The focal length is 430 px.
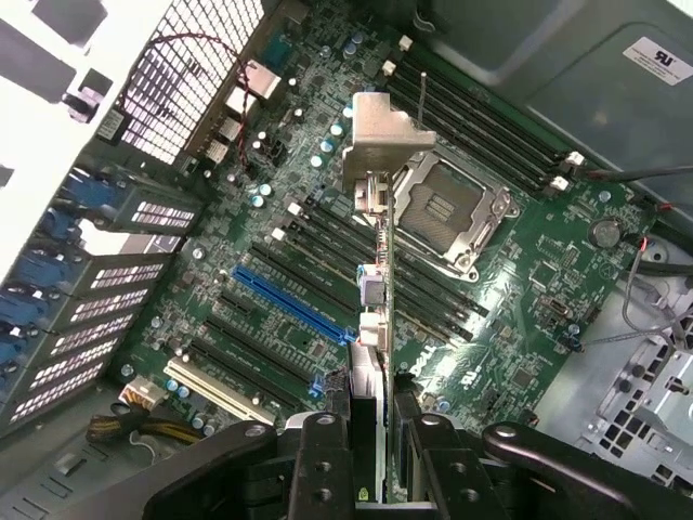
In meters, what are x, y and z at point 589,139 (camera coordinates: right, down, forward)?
(0.169, -0.087, 0.292)

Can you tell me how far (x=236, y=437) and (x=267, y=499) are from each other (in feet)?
0.053

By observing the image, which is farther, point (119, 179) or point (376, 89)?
point (376, 89)

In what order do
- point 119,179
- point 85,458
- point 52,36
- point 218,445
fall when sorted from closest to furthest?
point 218,445 < point 119,179 < point 85,458 < point 52,36

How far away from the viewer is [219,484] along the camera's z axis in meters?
0.092

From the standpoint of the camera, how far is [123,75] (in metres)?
0.155

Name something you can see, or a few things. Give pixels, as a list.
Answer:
- graphics card (371, 272)

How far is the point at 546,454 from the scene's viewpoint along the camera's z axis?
0.094 meters

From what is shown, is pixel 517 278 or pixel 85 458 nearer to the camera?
pixel 85 458

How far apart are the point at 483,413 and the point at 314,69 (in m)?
0.279

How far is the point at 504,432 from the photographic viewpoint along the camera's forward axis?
0.105m

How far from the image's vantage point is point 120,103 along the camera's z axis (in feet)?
0.593

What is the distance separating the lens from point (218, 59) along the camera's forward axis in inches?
9.56

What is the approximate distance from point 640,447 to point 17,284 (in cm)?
38.8

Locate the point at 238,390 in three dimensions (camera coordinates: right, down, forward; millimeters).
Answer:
(-77, 91, 309)

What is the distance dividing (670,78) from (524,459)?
212 mm

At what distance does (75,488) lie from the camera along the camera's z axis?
0.217m

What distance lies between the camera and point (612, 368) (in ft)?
1.095
